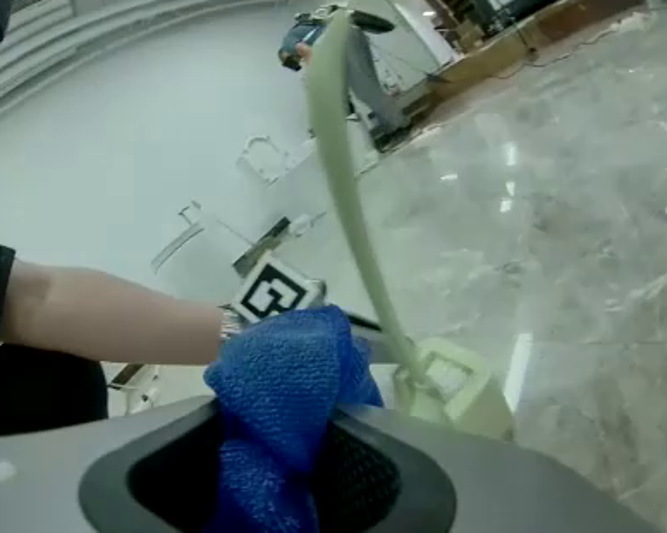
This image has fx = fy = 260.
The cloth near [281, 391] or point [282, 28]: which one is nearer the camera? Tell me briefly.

Closer: the cloth near [281, 391]

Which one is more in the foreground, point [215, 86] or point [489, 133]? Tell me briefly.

Should be point [489, 133].

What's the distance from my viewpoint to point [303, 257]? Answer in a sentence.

I'd estimate 128 cm.

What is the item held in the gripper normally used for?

It is normally used for wiping and drying surfaces.

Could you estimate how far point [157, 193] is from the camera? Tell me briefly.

174 cm.

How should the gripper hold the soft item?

Grip a thick fold firmly.

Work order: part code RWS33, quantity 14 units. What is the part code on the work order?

RWS33

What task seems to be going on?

Someone seems to be handling a blue cloth with a gripper, perhaps to wipe something.

